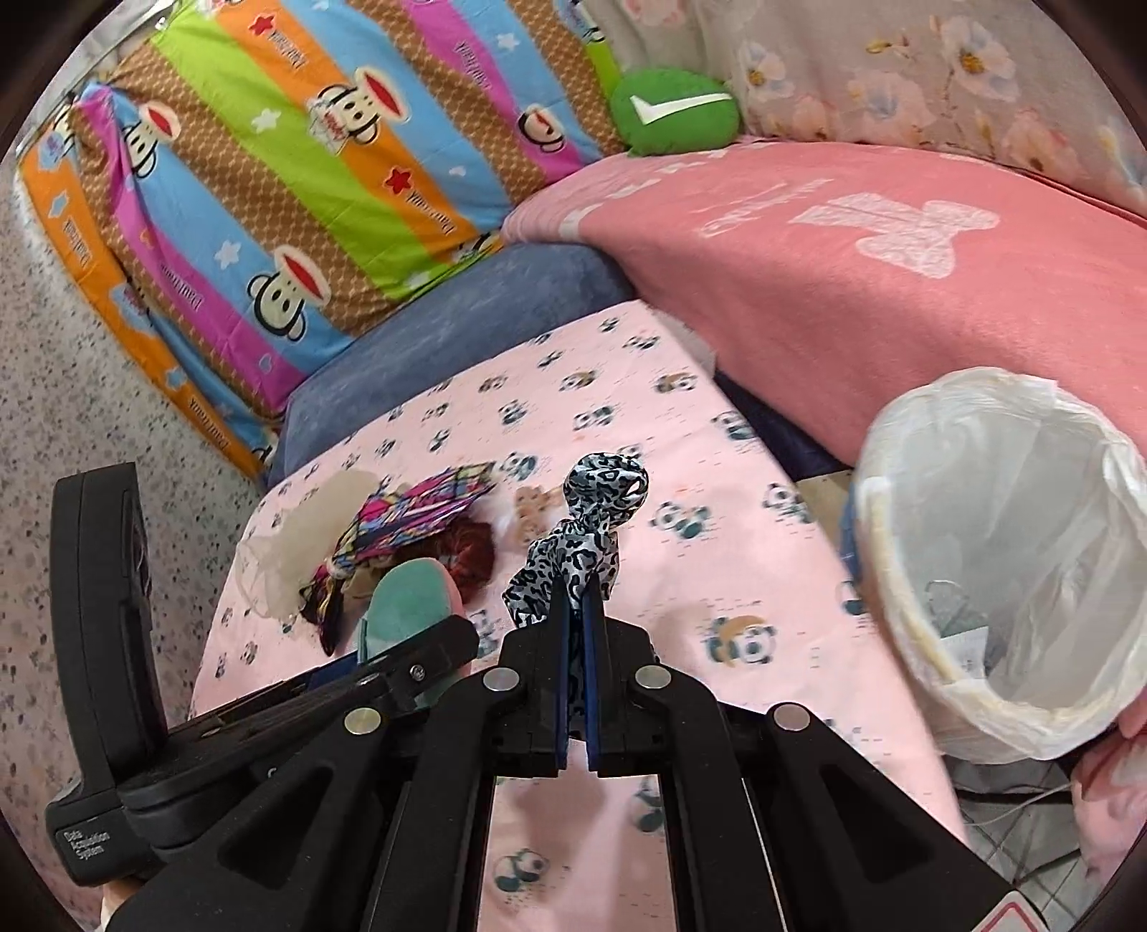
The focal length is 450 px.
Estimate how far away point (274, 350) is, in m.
0.826
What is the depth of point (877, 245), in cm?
32.0
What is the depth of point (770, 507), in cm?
25.2
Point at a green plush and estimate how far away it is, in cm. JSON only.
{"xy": [702, 121], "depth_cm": 85.3}
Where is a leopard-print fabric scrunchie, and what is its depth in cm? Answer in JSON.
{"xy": [607, 487], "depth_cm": 14.6}
